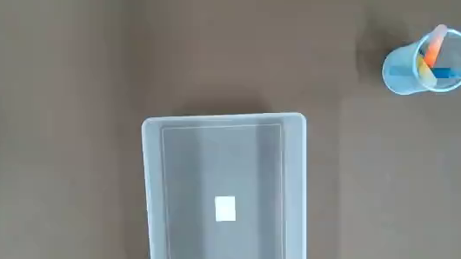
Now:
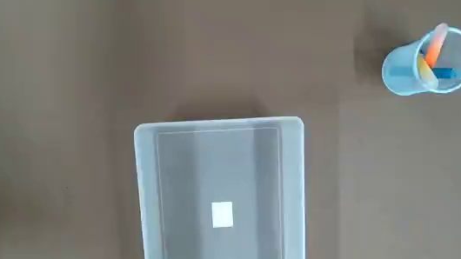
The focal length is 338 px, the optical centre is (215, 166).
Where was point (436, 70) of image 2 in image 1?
[435, 70]
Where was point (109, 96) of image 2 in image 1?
[116, 91]
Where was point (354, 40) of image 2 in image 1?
[356, 40]
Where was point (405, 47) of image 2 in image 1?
[405, 47]
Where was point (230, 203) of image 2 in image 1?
[233, 198]
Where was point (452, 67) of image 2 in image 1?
[450, 67]
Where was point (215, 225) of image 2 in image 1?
[218, 219]
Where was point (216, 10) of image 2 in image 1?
[221, 10]
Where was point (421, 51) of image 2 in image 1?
[420, 52]
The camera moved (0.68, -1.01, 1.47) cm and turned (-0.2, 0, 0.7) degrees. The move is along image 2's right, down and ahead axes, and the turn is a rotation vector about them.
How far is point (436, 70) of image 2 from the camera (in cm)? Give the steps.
Same point in image 1: (435, 70)
Lens distortion: small
Corrected for the turn = (435, 70) rotated by (0.2, 0, -0.7) degrees = (434, 66)
Parallax in y = 66 − 70 = -4 px, too small to triangulate
Depth by eye ≈ 49.5 cm
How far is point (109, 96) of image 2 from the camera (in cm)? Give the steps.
Same point in image 1: (116, 91)
Lens distortion: small
Corrected for the turn = (116, 91) rotated by (0.2, 0, -0.7) degrees = (115, 91)
Parallax in x = 115 − 109 = 6 px, too small to triangulate
Depth by eye ≈ 56.4 cm
